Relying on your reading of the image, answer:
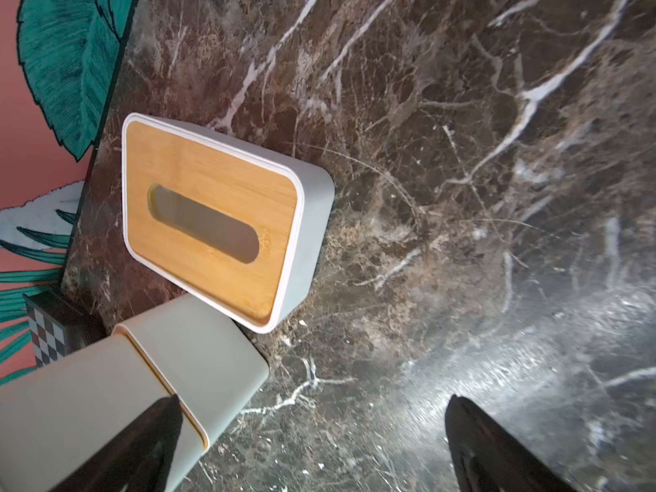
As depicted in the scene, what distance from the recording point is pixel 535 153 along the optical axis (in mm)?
178

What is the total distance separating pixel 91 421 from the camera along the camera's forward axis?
6.80 inches

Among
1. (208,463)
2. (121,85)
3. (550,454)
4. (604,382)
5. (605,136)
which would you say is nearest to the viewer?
(605,136)

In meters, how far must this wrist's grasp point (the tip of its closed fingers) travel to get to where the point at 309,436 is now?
0.254

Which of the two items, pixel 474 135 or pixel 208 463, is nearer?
pixel 474 135

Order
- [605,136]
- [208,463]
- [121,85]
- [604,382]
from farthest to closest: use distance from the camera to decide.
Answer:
1. [208,463]
2. [121,85]
3. [604,382]
4. [605,136]

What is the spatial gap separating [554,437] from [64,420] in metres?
0.339

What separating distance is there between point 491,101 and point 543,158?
0.045m

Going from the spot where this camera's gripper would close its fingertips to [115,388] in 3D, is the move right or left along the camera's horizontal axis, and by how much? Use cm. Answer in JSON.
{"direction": "left", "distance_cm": 15.4}

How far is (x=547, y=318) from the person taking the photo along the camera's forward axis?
0.637ft

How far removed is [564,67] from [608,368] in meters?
0.174

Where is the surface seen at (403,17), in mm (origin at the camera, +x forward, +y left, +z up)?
(188, -48, 139)

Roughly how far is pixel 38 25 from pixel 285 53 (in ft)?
0.795

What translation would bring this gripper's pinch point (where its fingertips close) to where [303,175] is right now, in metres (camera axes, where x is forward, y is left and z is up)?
(0.090, 0.011, 0.096)

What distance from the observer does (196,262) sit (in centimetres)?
22.9

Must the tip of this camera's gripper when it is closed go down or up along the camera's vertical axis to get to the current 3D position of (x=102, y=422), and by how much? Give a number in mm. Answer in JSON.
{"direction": "down", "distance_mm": 61}

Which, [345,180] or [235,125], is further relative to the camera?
[235,125]

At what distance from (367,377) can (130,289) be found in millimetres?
341

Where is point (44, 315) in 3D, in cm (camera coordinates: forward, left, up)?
(40.9, 45.6, -10.5)

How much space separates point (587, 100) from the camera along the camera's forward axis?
16.5cm

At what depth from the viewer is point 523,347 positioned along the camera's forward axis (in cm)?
20.4

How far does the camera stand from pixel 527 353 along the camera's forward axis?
0.666 ft

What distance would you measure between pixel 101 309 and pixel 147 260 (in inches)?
10.32

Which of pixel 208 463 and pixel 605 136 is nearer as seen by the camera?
pixel 605 136

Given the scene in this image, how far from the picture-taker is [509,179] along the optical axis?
0.186 m

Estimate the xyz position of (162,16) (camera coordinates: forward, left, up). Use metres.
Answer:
(0.254, 0.156, 0.202)

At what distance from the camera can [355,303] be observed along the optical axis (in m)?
0.245
